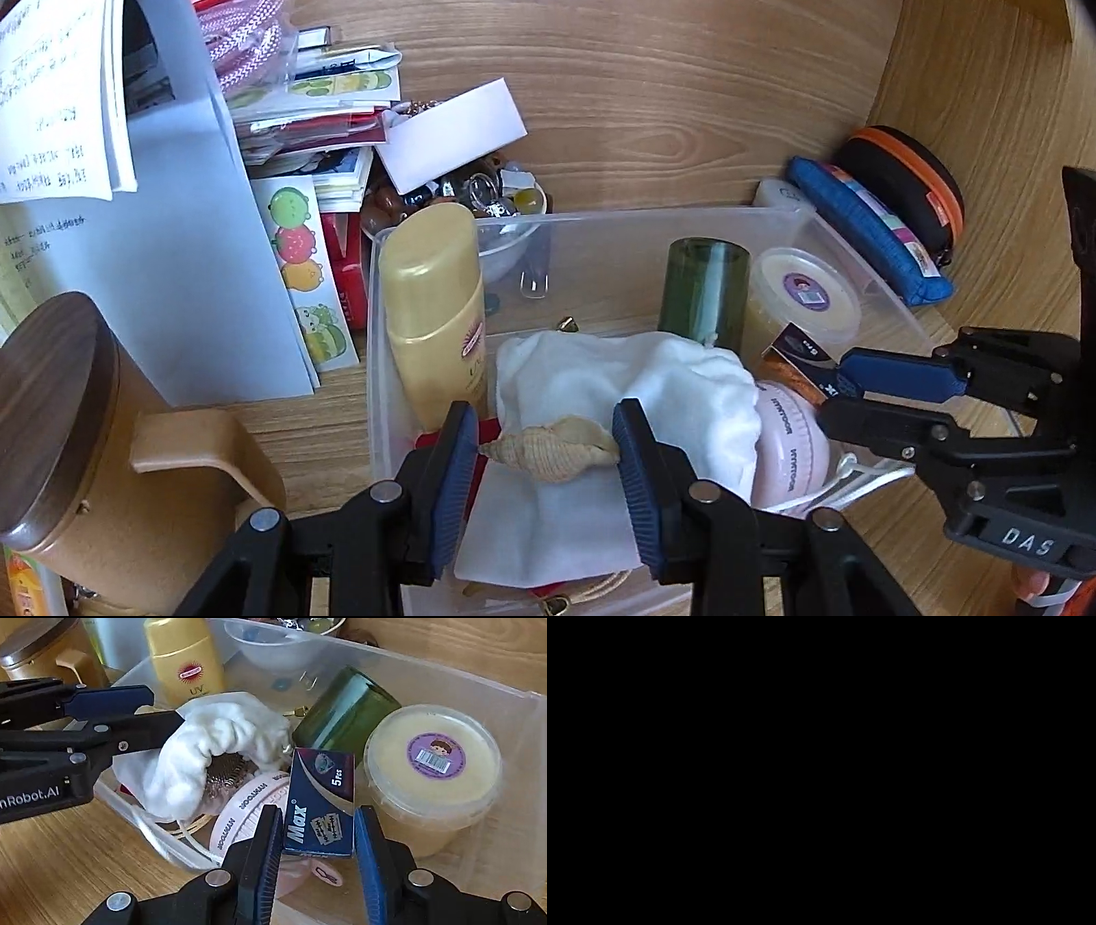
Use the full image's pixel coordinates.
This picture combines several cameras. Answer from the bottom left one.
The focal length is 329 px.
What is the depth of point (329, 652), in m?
0.213
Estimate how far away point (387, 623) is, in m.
0.303
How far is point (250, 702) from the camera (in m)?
0.167
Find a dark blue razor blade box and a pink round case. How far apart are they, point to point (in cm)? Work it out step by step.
Dark blue razor blade box: at (320, 808), depth ≈ 12.5 cm
Pink round case: at (246, 808), depth ≈ 13.4 cm
Difference in the image plane ≈ 3.1 cm
Depth difference = 13.4 - 12.5 = 0.9 cm
Distance = √(difference in the image plane² + depth difference²) = √(3.1² + 0.9²) = 3.2 cm
